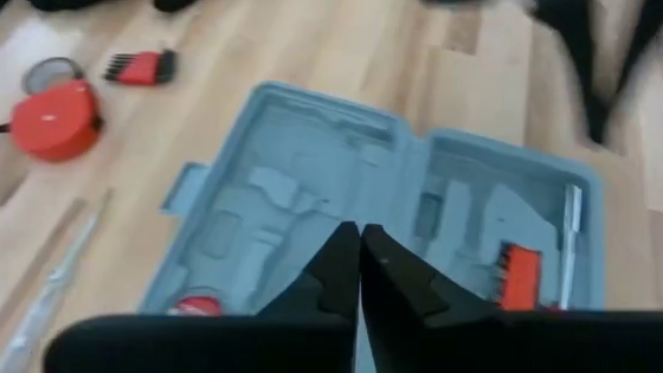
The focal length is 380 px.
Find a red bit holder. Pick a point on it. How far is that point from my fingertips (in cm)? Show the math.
Where the fingertips would meet: pixel (363, 243), depth ≈ 11.0 cm
Red bit holder: pixel (147, 68), depth ≈ 32.8 cm
Ahead = object depth - fingertip depth = 32.8 - 11.0 = 21.8 cm
Right of the fingertips ≈ -16.5 cm
Down from the fingertips ≈ -11.2 cm
Total distance = sqrt(ahead^2 + right^2 + down^2) = sqrt(21.8^2 + (-16.5)^2 + (-11.2)^2) = 29.5 cm
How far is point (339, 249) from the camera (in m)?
0.085
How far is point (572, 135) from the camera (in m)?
0.298
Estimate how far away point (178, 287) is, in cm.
23.5
